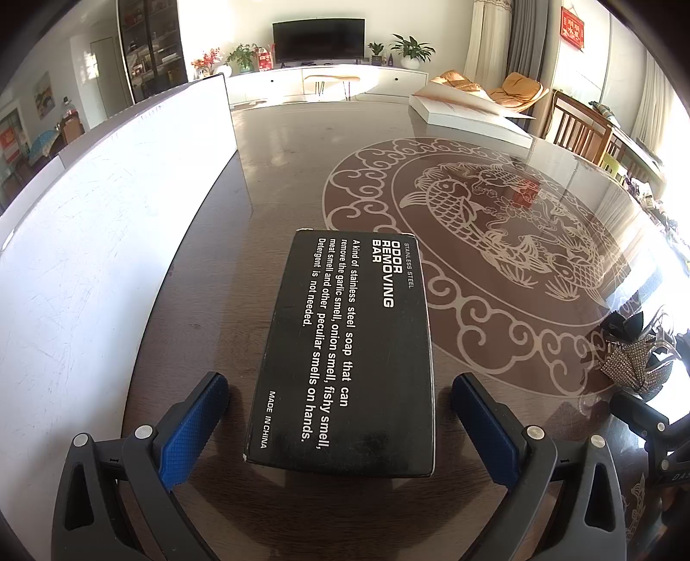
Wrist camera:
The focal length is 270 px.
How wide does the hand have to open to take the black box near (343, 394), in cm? Just about 5.6 centimeters.
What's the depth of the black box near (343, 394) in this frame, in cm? I'd say 7.8 centimeters.
